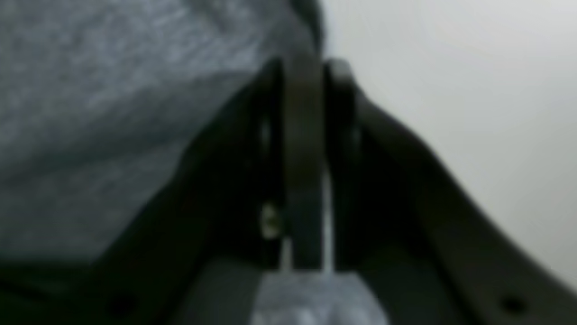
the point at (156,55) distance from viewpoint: 12 centimeters
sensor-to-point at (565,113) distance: 15 centimeters
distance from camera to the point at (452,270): 6 centimeters
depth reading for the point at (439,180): 8 centimeters
